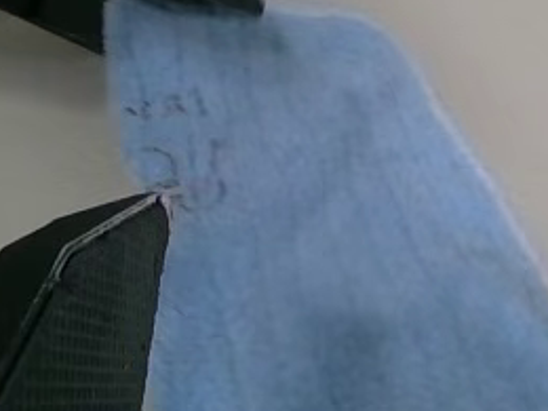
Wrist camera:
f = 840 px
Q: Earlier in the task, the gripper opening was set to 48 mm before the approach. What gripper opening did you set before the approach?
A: The gripper opening was set to 48 mm.
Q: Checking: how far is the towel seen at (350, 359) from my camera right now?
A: The depth is 8.0 inches.
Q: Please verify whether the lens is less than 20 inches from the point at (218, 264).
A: Yep.
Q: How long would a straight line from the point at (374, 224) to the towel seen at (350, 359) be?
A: The distance is about 1.7 inches.
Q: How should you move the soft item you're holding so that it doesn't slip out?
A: Keep a firm pinch on its edge and move slowly and smoothly, without jerking it.
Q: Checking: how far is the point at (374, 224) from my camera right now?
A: The camera is 9.1 inches from the point at (374, 224).
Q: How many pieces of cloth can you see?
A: I can see one piece of cloth.
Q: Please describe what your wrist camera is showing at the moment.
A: A light blue, fuzzy cloth with some dark markings near one edge fills much of the view, against a plain pale background. Black gripper parts show at the left and top, and the cloth's edge meets the tip of the one on the left. The picture is somewhat blurry.
